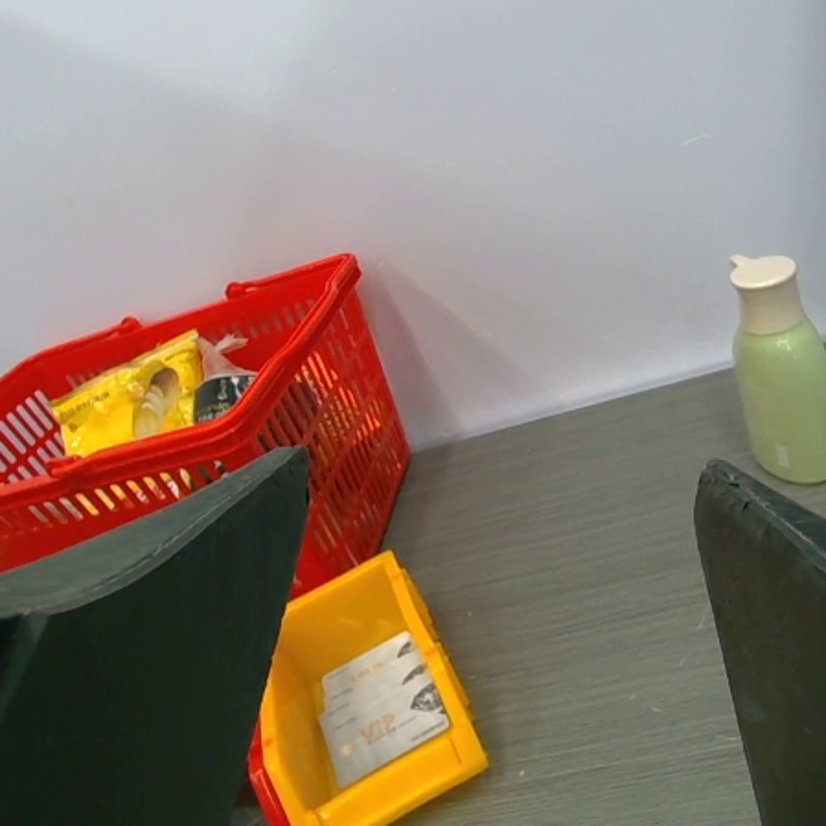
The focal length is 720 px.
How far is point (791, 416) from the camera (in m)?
0.54
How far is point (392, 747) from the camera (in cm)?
49.5
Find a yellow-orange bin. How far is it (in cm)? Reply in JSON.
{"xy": [370, 604], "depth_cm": 56.0}
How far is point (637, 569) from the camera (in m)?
0.56
